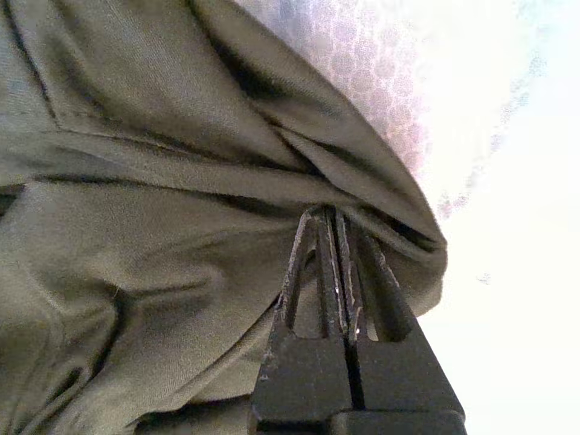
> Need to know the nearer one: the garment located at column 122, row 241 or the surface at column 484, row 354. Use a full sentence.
Of the garment located at column 122, row 241 and the surface at column 484, row 354, the camera is closer to the garment located at column 122, row 241.
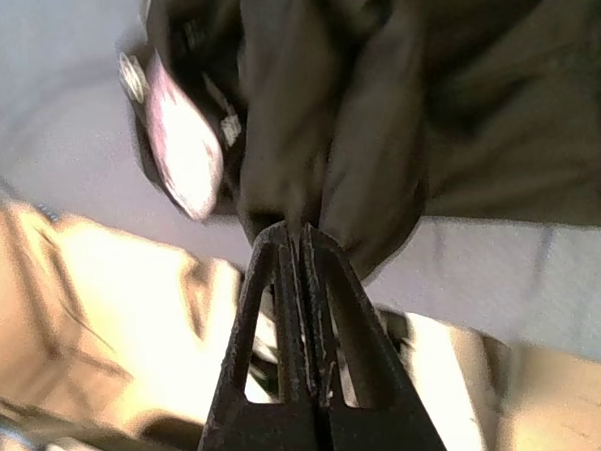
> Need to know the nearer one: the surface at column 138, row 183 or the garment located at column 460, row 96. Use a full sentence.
Of the surface at column 138, row 183 and the garment located at column 460, row 96, the camera is closer to the garment located at column 460, row 96.
